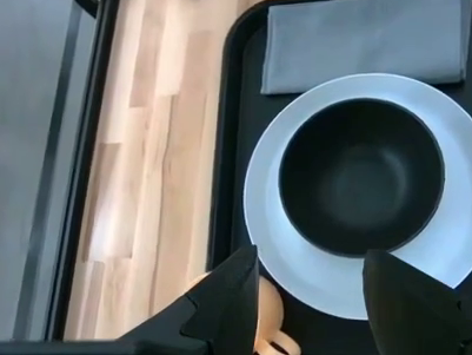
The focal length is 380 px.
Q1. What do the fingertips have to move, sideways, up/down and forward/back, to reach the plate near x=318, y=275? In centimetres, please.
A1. right 3.6 / down 17.7 / forward 28.1

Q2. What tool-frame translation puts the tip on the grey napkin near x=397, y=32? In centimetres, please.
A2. right 13.4 / up 8.4 / forward 40.1

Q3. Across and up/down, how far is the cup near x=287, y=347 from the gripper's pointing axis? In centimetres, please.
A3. right 0.1 / down 23.7

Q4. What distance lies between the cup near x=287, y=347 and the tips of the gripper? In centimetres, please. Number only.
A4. 33.2

